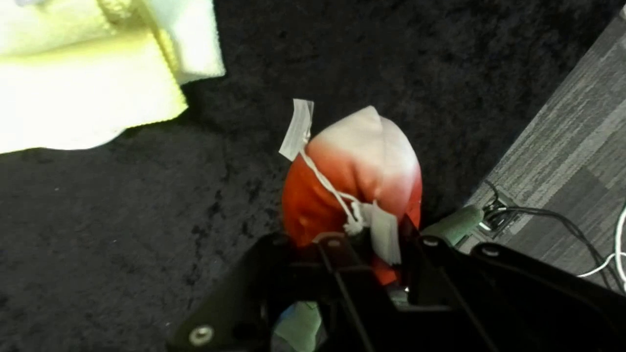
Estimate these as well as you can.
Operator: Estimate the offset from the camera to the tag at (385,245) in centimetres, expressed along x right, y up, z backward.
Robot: 2.7, -2.6, -13.8
